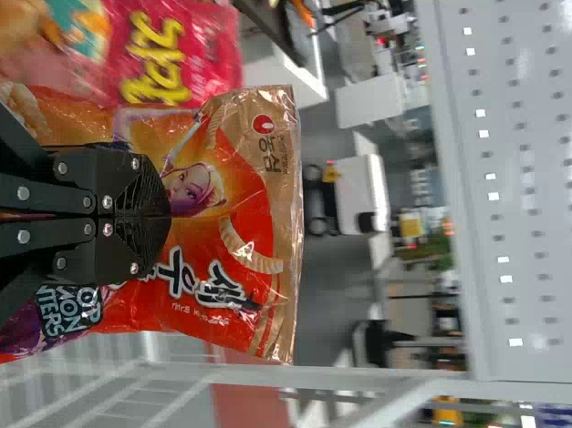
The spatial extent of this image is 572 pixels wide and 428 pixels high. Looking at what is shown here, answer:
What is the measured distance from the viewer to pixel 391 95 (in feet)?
15.499

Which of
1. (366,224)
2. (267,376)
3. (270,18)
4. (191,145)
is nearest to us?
(191,145)

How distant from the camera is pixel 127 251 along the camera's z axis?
14.4cm

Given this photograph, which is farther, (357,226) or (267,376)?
(357,226)

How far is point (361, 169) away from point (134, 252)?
10.678ft

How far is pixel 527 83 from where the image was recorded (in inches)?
10.13

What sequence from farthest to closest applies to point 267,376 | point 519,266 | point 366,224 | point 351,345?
point 351,345, point 366,224, point 267,376, point 519,266

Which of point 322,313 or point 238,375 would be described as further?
point 322,313

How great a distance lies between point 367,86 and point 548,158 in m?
5.020

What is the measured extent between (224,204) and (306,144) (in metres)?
3.831

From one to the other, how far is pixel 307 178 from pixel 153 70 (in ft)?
10.513

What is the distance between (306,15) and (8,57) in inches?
58.36

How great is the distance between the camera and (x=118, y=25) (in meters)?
0.308

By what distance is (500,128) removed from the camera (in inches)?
10.43

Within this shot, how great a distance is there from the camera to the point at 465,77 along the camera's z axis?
272 millimetres

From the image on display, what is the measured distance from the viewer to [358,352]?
4316 millimetres

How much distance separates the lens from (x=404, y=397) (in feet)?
0.872

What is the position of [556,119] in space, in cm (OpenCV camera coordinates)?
(19.3, -6.8, 25.2)

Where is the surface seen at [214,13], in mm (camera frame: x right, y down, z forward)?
(-70, -199, 353)

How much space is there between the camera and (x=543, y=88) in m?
0.254

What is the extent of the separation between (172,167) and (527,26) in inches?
10.57

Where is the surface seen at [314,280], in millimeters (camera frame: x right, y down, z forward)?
(282, 662, 3589)
